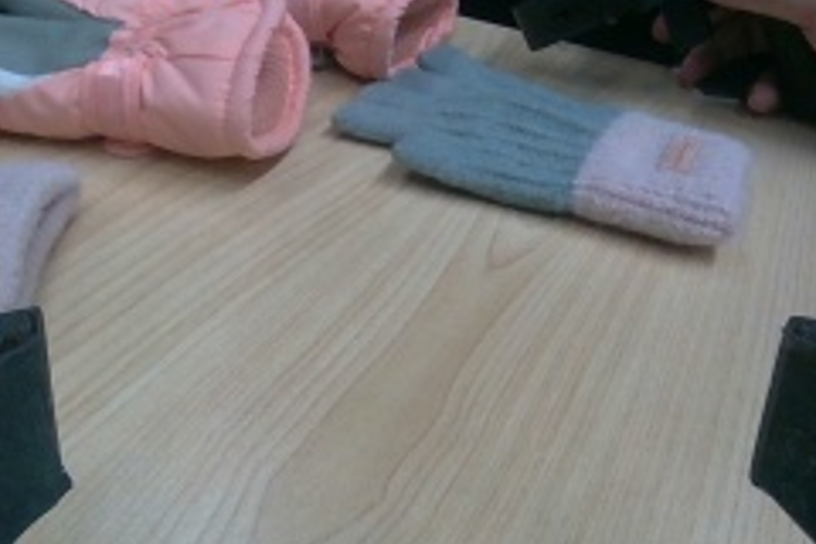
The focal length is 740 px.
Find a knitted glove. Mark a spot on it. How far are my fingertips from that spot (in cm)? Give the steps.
Where the fingertips would meet: at (403, 359), depth: about 11.2 cm
Knitted glove: at (549, 154), depth: about 26.5 cm
Forward = object depth - fingertip depth = 26.5 - 11.2 = 15.3 cm
Right of the fingertips: about 6.7 cm
Down from the fingertips: about -6.5 cm
Straight-line distance = sqrt(forward^2 + right^2 + down^2) = sqrt(15.3^2 + 6.7^2 + (-6.5)^2) = 17.9 cm
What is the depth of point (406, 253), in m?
0.232
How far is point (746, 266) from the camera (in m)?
0.240
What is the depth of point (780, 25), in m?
0.324
